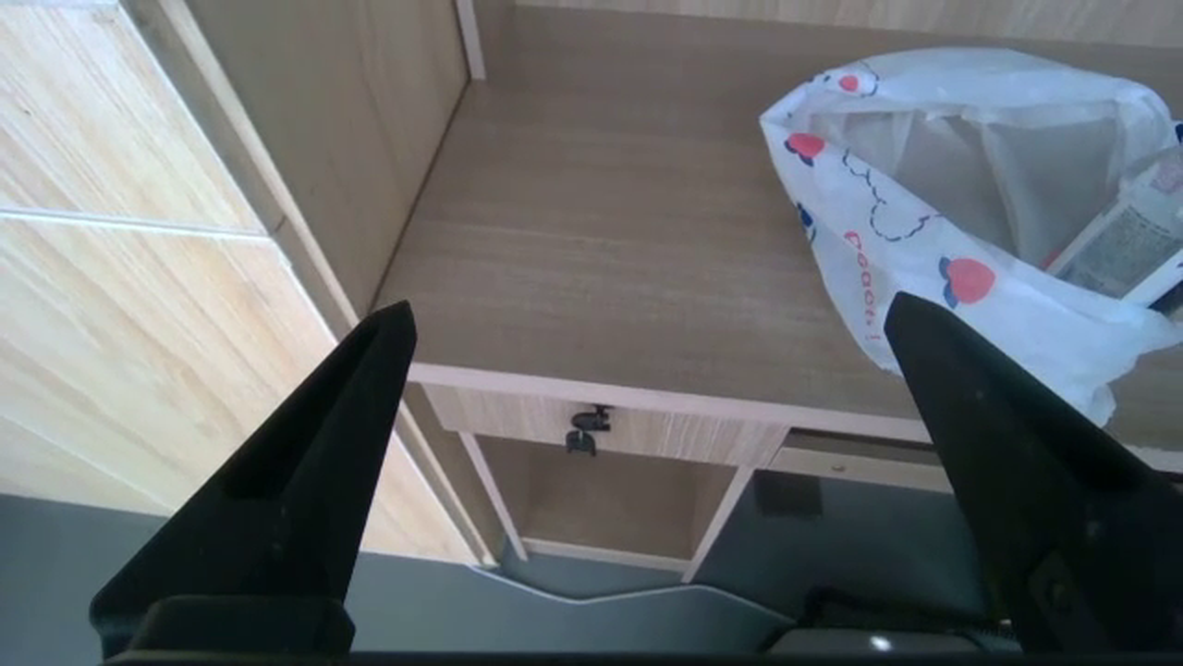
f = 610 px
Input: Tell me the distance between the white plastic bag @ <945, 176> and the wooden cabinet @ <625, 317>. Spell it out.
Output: Three hundred thirteen millimetres.
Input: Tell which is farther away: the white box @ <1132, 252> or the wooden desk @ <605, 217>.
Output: The wooden desk.
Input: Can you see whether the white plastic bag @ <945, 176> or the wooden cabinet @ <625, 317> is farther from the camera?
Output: The white plastic bag.
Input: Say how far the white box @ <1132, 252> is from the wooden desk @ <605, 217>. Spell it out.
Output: Three hundred thirty-three millimetres.
